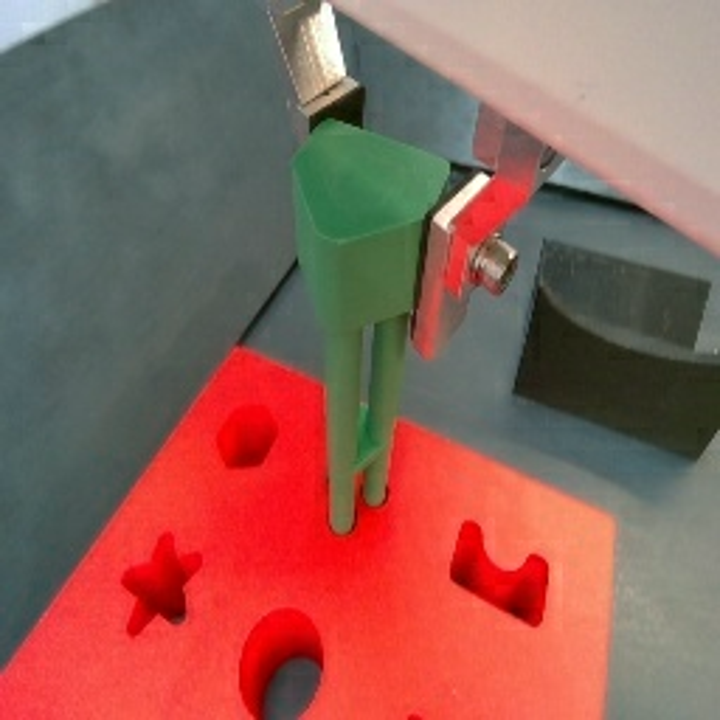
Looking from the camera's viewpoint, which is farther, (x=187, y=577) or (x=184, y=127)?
(x=184, y=127)

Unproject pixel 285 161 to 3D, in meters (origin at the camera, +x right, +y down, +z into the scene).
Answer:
(-0.064, -0.146, 0.423)

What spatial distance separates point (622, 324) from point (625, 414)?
0.254ft

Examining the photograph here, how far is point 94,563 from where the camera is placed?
0.213m

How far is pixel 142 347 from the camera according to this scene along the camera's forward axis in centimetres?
30.5

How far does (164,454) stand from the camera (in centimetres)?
24.6

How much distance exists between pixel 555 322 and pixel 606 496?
8.8cm

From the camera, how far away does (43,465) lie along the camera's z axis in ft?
0.839

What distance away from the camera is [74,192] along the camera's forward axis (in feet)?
0.959

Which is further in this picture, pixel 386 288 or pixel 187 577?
pixel 187 577

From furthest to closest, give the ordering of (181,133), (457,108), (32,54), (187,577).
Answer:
(457,108) > (181,133) > (32,54) > (187,577)

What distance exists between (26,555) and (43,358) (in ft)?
0.281

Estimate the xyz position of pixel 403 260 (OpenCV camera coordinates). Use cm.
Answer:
(1.4, -2.1, 12.1)

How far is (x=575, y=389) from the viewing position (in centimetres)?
29.8

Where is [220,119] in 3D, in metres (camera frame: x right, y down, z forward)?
(-0.114, -0.159, 0.381)

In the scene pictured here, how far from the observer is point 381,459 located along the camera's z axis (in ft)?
0.654

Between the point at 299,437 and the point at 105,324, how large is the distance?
0.150 meters

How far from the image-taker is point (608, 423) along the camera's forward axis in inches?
11.80

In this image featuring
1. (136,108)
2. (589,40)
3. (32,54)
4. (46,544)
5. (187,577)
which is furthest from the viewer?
(136,108)

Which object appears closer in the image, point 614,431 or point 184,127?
point 614,431

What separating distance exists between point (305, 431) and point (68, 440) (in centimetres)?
14.7

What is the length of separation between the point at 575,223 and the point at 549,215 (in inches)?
0.97

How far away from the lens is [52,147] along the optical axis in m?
0.288
